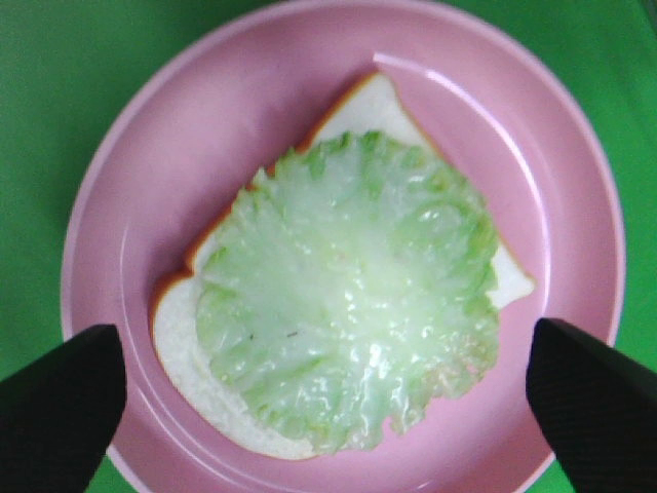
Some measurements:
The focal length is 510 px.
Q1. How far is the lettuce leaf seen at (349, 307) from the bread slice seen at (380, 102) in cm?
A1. 7.8

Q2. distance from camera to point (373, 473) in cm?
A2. 22.0

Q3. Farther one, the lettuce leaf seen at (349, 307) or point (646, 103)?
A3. point (646, 103)

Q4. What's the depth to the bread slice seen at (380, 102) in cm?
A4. 18.8

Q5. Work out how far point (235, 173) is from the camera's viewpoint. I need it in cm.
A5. 19.3

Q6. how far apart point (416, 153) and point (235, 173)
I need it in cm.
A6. 6.9

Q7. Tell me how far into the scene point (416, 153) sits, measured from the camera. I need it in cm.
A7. 18.9

